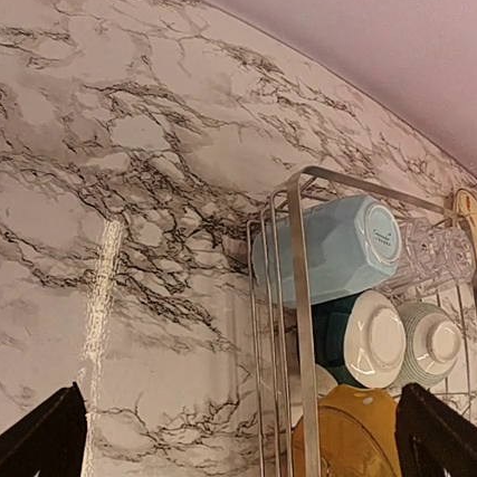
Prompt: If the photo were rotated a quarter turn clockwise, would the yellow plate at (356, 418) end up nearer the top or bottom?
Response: bottom

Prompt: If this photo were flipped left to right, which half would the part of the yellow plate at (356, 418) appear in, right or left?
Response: left

